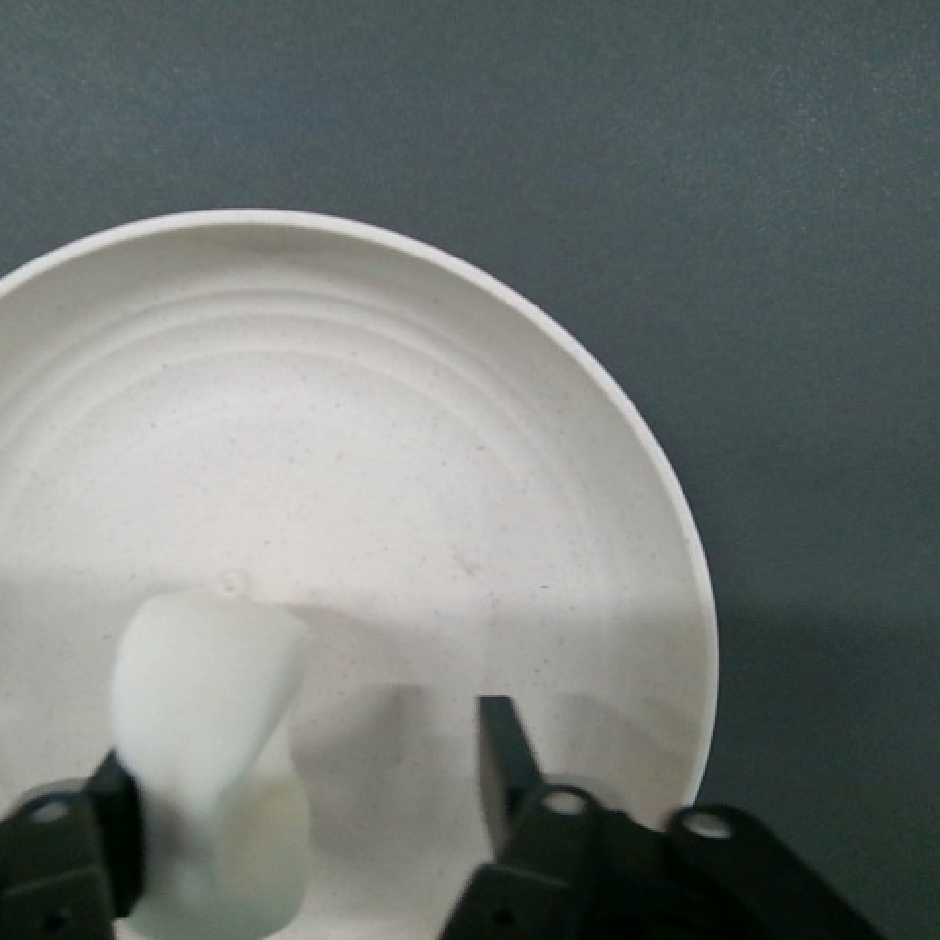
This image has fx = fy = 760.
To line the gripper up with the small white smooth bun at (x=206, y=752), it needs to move 0.7 inches left.
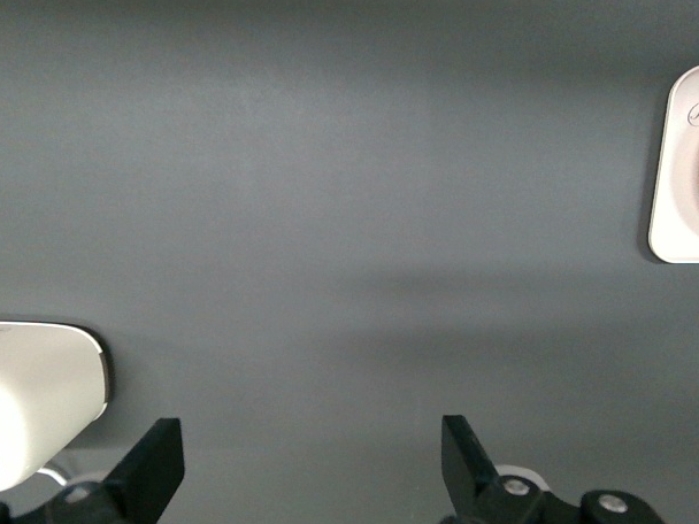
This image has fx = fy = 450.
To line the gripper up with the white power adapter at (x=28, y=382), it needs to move 12.1 inches left.
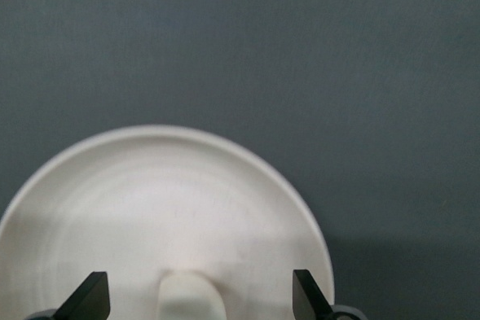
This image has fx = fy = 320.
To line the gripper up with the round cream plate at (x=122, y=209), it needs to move 2.0 inches left.
